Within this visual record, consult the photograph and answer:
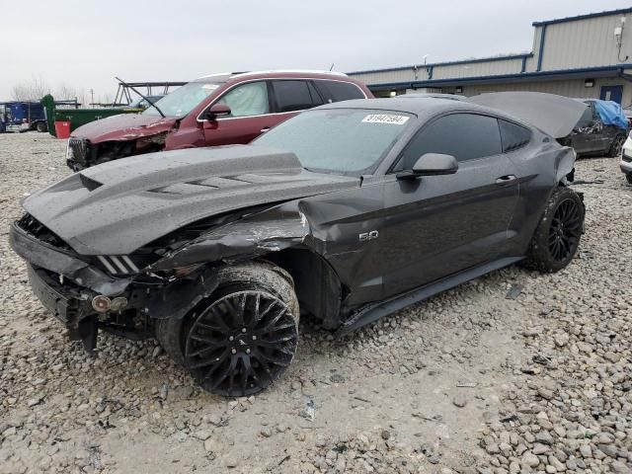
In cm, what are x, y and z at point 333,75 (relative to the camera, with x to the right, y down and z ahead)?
(26, -243, 752)

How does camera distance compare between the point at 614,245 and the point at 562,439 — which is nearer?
the point at 562,439

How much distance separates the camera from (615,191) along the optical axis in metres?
8.27

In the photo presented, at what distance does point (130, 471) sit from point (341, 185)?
1790mm

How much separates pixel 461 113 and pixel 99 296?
2781mm

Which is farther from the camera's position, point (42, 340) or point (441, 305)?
point (441, 305)

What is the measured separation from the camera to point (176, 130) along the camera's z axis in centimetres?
652

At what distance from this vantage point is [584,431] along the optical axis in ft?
8.26

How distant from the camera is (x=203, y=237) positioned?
2418 millimetres

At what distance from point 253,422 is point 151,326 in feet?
2.33

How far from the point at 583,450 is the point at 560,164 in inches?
109

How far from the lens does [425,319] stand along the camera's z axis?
3.64 meters

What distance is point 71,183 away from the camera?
3.08m

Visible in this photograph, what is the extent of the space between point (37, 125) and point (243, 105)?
970 inches

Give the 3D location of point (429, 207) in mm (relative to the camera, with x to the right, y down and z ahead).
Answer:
(734, -189, 3248)

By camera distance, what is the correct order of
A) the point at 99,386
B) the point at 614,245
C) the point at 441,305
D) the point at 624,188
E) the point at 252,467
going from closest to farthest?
the point at 252,467, the point at 99,386, the point at 441,305, the point at 614,245, the point at 624,188

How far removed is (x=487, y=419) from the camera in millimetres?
2598

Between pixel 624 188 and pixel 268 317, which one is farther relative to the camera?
pixel 624 188

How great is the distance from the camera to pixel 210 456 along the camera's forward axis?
2307 mm

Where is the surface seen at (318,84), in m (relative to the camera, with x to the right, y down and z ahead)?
(0.04, -2.24, 7.34)

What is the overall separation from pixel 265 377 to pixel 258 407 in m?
0.16

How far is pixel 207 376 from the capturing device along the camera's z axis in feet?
8.49

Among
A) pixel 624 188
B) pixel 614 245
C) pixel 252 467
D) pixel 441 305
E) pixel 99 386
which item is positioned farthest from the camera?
pixel 624 188
